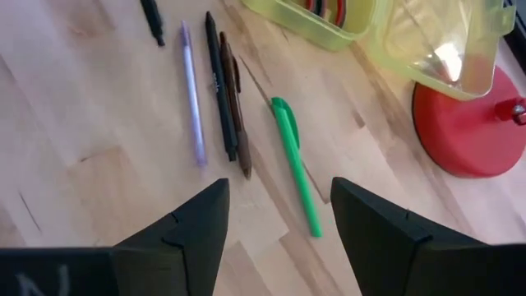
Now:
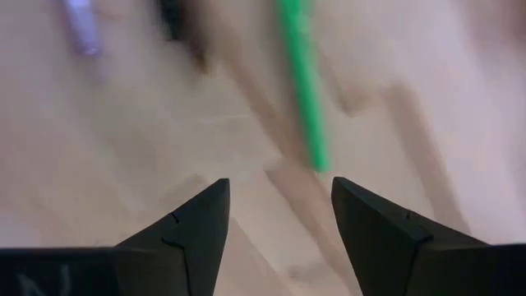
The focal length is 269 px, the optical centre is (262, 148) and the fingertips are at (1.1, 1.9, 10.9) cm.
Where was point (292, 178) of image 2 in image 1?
[296, 245]
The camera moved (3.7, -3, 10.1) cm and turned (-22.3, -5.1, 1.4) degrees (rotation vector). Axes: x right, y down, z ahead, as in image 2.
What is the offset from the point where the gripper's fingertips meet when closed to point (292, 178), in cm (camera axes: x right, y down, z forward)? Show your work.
In image 1: (296, 245)
Lens distortion: small
Without the rotation = (296, 245) rotated by (22.3, 5.1, -1.4) degrees = (319, 136)
Disparity in y = 136 - 178 = -42 px
Pixels from centre = 136 - 148 = -12 px
Depth = (focal length * move down - pixels from centre * move ahead) / disparity = (269 * (-3) - (-12) * 10.1) / (-42) = (-807 - (-121.2)) / (-42) = -685.8 / (-42) = 16.3 cm
Right of the camera = (x - centre x) * depth / focal length = (292 - 262) * 16.3 / 269 = 1.8 cm
Down from the camera = (y - centre y) * depth / focal length = (178 - 148) * 16.3 / 269 = 1.8 cm
From the fingertips = (right, down, depth) - fingertips = (1.8, 1.8, 16.3) - (1.1, 1.9, 10.9) = (0.7, -0.1, 5.4) cm
If I closed now, would that point be between the fingertips? no
